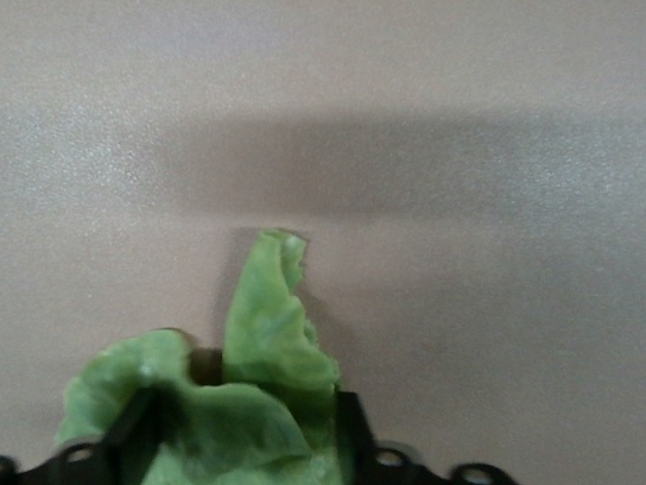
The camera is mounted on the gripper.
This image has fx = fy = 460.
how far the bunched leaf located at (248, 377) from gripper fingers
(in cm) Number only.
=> 3.4
